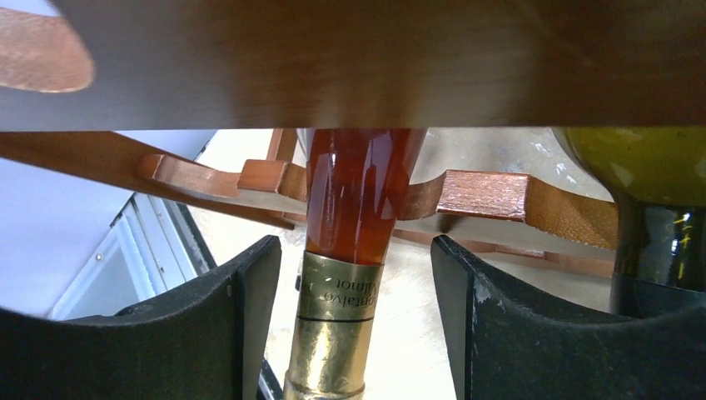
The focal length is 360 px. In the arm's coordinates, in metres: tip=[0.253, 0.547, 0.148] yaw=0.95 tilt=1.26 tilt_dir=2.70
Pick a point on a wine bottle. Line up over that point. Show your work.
Wine bottle: at (645, 162)
Where the gripper would land: (355, 242)
Gap right in the picture ≈ 0.093 m
Gap up in the picture ≈ 0.002 m
Picture right, in the arm's axes = (cos(yaw), sin(yaw)) = (cos(0.95), sin(0.95)) = (0.582, 0.813)
Picture up, in the arm's axes = (-sin(yaw), cos(yaw)) = (-0.813, 0.582)
Move = gap right × picture right + gap up × picture up = 0.093 × (0.582, 0.813) + 0.002 × (-0.813, 0.582) = (0.052, 0.077) m
Target = tip + move = (0.253, 0.547) + (0.052, 0.077) = (0.305, 0.624) m
Distance to move = √(0.052² + 0.077²) = 0.093 m
Lined up before the move (within 0.02 m)? 0.093 ≥ 0.02, so no
